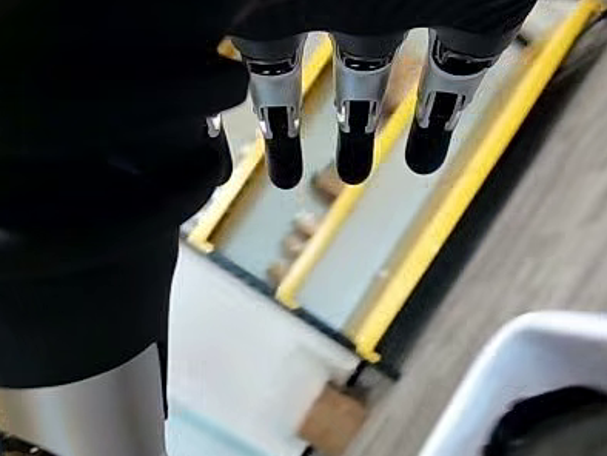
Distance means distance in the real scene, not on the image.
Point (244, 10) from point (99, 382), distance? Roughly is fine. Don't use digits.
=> six centimetres
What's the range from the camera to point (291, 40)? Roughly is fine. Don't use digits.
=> thirteen centimetres
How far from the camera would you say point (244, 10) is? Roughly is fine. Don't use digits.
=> six centimetres
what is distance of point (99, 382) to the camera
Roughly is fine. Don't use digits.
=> eight centimetres
